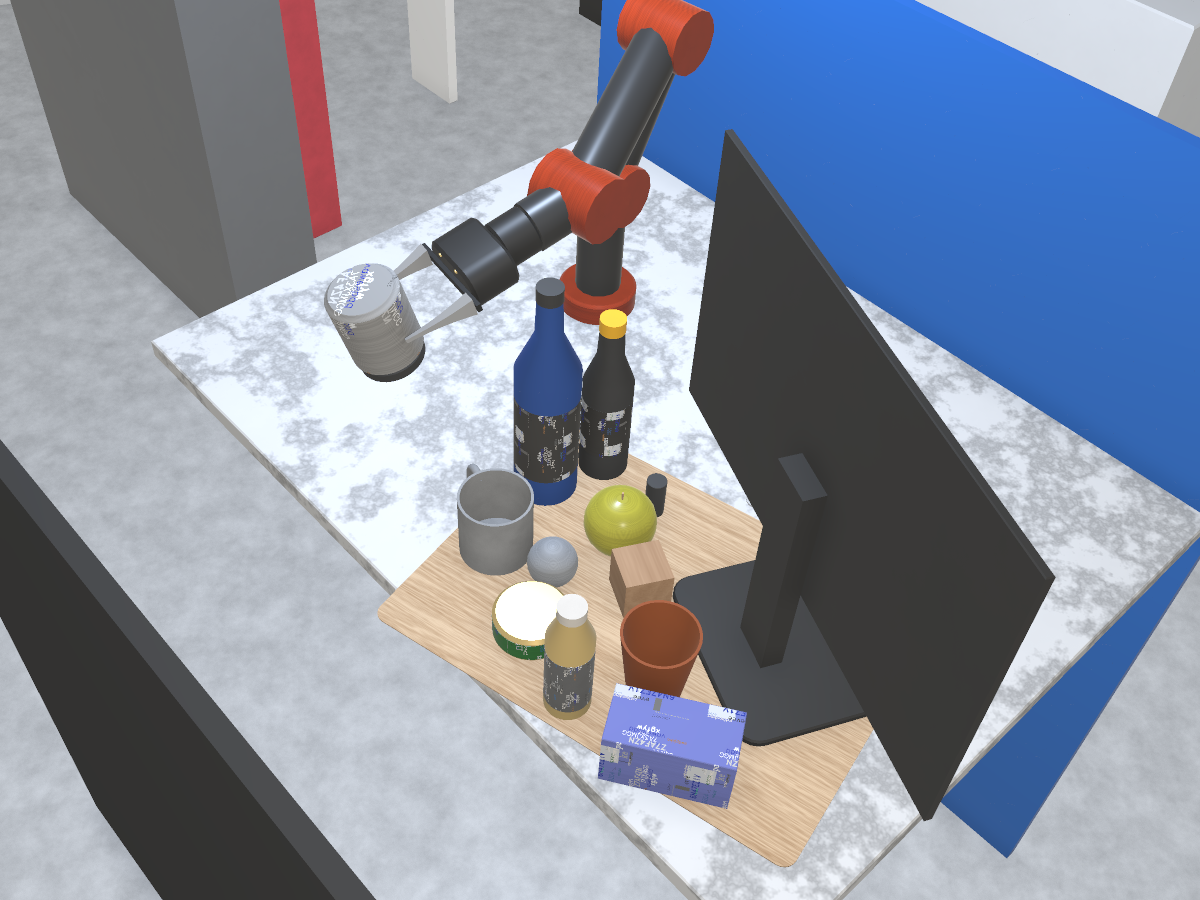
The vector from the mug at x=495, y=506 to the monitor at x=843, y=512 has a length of 0.47 meters.
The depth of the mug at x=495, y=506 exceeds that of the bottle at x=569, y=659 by 0.24 meters.
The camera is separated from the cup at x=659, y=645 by 1.31 meters.
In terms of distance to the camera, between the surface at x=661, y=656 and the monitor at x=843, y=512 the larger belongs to the surface at x=661, y=656.
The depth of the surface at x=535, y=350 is 1.33 meters.
